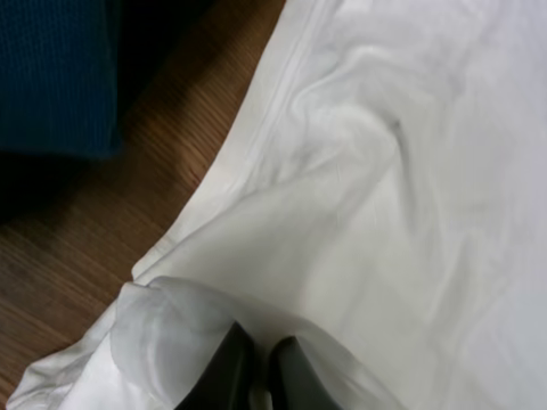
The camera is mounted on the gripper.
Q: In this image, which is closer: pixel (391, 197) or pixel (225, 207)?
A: pixel (225, 207)
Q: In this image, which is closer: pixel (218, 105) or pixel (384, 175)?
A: pixel (218, 105)
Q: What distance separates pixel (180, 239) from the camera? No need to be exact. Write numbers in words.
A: one hundred eighty-four millimetres
